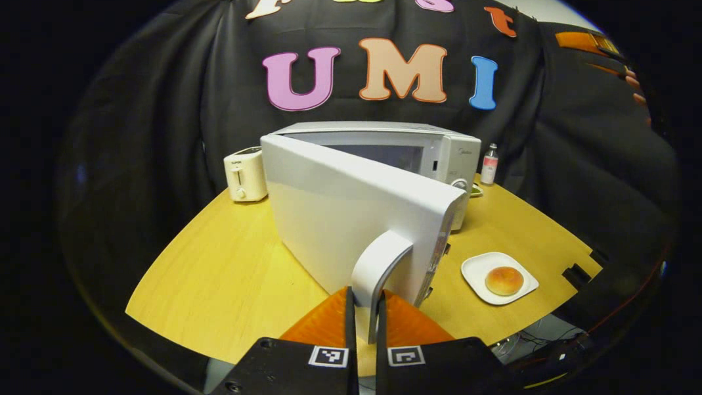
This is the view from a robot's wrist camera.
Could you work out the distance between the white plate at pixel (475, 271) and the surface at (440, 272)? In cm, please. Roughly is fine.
Roughly 7 centimetres in a straight line.
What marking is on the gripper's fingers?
Each finger has a square black-and-white tag on it.
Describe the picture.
A gripper with orange fingers holds the handle of a white microwave's open door on a yellow wooden table, with a toaster, a bun on a plate and colourful letters on a black curtain behind.
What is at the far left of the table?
It is a small cream-coloured toaster.
